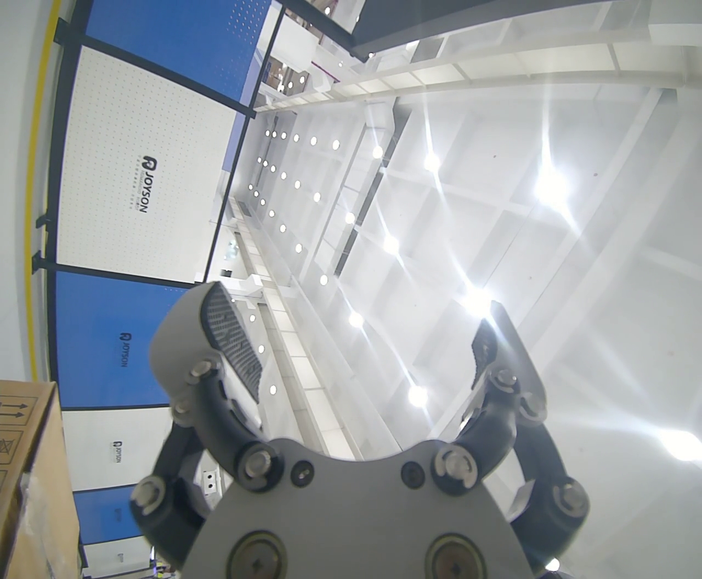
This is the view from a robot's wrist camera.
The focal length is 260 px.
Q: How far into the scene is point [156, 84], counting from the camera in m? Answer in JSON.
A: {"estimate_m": 1.53}
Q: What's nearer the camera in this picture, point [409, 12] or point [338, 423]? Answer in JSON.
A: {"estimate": "point [409, 12]"}
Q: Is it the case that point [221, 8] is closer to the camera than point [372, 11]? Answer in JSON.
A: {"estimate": false}
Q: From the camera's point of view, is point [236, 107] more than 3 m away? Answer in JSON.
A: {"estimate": false}
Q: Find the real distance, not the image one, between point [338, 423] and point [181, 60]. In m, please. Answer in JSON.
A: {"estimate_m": 8.19}
